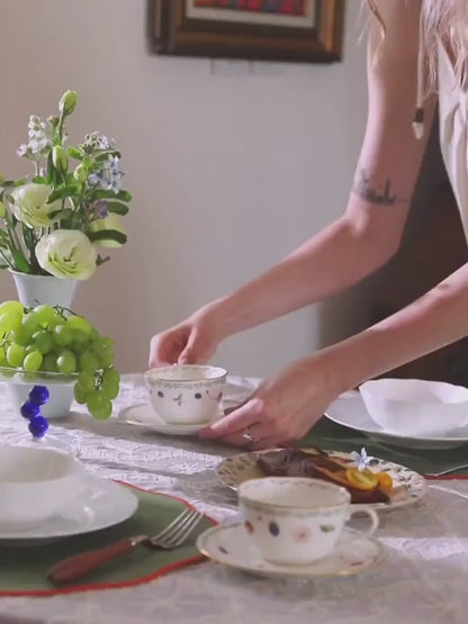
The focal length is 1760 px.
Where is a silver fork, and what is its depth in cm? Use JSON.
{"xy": [125, 546], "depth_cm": 142.0}
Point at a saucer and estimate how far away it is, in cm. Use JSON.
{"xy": [251, 562], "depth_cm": 138.9}
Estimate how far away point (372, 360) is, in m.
1.843
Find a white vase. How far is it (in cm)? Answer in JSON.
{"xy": [51, 298], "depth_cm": 192.2}
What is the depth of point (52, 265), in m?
1.868
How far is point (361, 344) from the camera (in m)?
1.848
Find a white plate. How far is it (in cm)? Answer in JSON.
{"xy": [396, 471], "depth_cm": 167.7}
